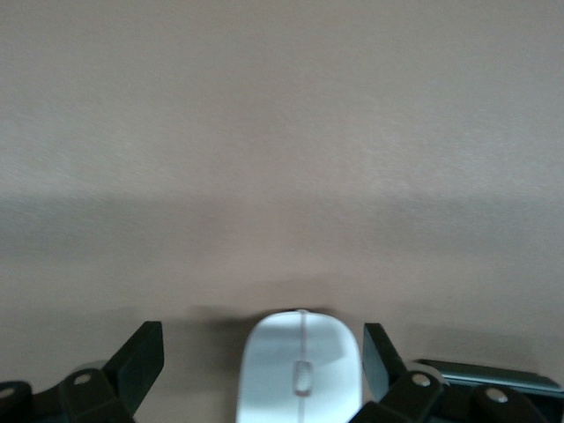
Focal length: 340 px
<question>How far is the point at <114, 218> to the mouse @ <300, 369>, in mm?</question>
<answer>112 millimetres</answer>
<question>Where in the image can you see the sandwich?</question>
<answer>Sandwich not visible</answer>
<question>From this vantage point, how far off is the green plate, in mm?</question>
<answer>Green plate not found</answer>
